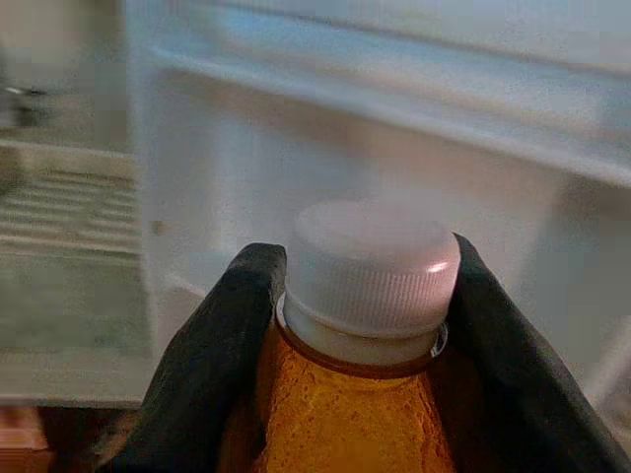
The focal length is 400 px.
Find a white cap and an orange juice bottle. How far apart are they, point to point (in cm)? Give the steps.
White cap: at (373, 268), depth ≈ 6.0 cm
Orange juice bottle: at (356, 334), depth ≈ 6.3 cm
Gap in the image plane ≈ 1.1 cm
Depth gap = 6.3 - 6.0 = 0.3 cm
Total distance = √(gap in the image plane² + depth gap²) = √(1.1² + 0.3²) = 1.1 cm
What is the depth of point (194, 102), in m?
0.30
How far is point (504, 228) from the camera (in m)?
0.25
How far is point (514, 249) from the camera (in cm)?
25.8
